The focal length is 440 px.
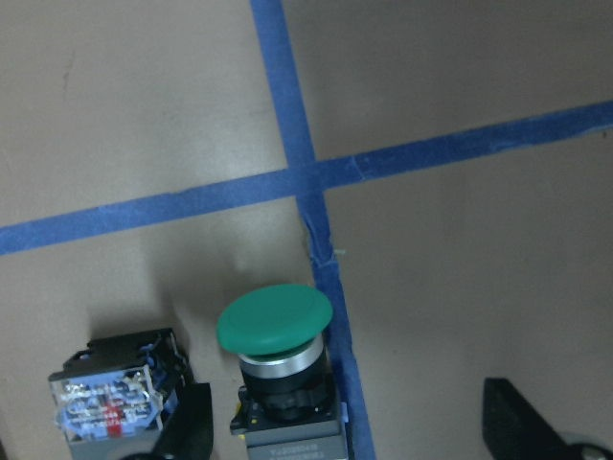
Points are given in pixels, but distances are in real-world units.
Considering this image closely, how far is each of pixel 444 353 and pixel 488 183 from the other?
0.067 m

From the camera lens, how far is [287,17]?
145 mm

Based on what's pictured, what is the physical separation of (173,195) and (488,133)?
113mm

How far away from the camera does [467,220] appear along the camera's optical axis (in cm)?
16.2

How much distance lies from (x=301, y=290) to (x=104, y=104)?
9.3 cm

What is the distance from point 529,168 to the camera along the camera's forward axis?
0.157m

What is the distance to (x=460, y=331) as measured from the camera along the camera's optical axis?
0.172 metres

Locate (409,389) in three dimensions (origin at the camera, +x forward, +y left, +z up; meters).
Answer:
(0.178, -0.040, -0.063)

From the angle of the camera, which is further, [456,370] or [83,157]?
[456,370]

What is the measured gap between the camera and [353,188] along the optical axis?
0.520 feet

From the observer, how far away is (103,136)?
154 millimetres

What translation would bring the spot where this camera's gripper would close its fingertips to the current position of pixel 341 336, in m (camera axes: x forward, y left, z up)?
(0.012, 0.000, 0.017)

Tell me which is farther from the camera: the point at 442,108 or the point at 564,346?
the point at 564,346

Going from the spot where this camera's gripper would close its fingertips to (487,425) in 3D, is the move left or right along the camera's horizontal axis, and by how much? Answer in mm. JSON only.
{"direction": "right", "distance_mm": 45}

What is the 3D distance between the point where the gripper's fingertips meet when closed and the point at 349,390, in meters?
0.019

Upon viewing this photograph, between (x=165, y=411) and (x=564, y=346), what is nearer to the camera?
(x=165, y=411)

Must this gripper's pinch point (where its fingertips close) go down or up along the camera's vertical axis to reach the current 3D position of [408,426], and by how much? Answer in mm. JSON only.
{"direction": "down", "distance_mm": 22}

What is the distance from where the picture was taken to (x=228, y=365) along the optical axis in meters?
0.175

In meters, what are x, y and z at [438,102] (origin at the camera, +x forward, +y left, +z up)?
(0.152, -0.044, 0.044)

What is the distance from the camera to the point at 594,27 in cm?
14.7

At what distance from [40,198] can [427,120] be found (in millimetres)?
139

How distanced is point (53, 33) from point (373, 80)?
10.7cm

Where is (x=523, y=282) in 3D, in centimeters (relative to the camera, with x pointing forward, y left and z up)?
(16.7, -8.1, -1.9)

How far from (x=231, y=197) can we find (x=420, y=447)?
128 mm

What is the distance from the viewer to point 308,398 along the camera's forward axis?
0.147m
